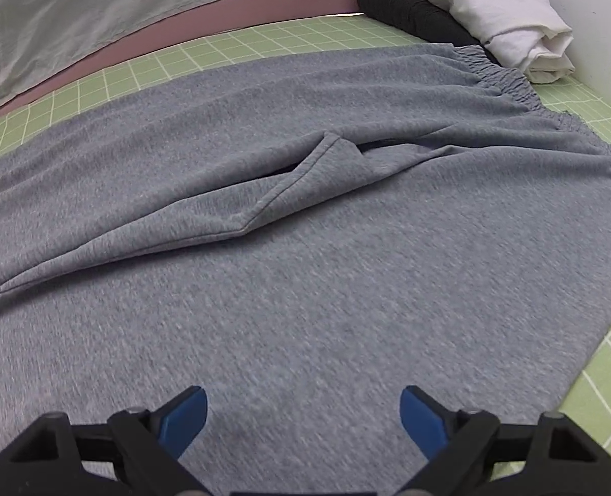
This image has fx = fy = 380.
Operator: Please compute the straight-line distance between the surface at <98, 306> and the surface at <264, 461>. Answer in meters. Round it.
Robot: Around 0.13m
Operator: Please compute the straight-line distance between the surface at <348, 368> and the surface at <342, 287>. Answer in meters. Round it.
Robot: Around 0.05m
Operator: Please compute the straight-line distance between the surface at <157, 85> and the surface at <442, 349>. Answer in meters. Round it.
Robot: Around 0.38m
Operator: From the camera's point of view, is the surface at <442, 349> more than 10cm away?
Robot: Yes
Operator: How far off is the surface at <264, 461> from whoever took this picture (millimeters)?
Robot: Around 143mm
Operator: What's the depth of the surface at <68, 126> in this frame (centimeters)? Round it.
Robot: Around 33cm
